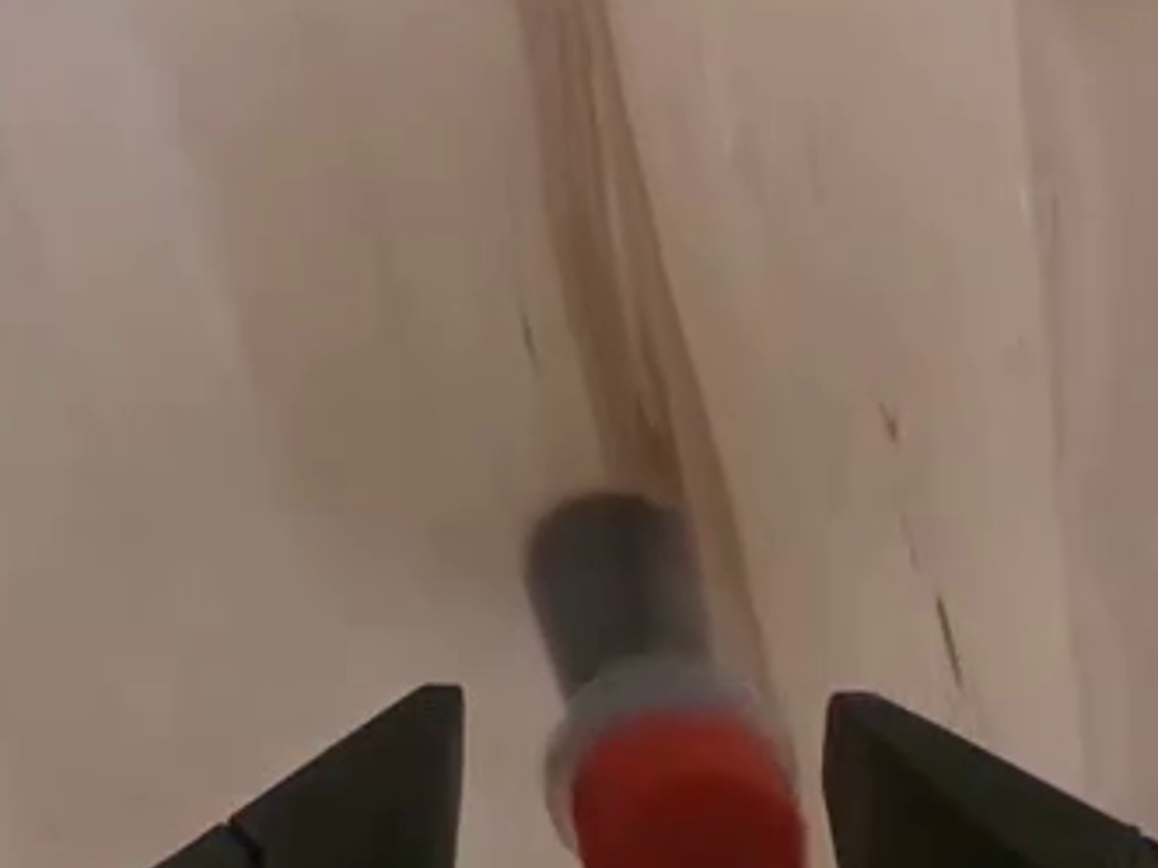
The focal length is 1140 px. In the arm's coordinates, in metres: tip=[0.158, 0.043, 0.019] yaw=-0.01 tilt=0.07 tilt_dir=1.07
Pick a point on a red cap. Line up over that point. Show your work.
Red cap: at (683, 796)
Going straight down, the gripper lands at: (671, 729)
Gap right in the image ≈ -0.003 m
Gap up in the image ≈ 0.008 m, after correcting for the viewing angle (in raw pixels, the point is below the landing spot)
Image right, in the arm's axes = (cos(yaw), sin(yaw)) = (cos(-0.01), sin(-0.01)) = (1.000, -0.010)
Image up, in the arm's axes = (-sin(yaw), cos(yaw)) = (0.010, 1.000)
Move = gap right × image right + gap up × image up = -0.003 × (1.000, -0.010) + 0.008 × (0.010, 1.000) = (-0.003, 0.008) m
New position = tip + move = (0.158, 0.043) + (-0.003, 0.008) = (0.155, 0.051) m
Distance to move = √((-0.003)² + 0.008²) = 0.009 m
Lined up before moving (within 0.02 m)? 0.009 < 0.02, so yes
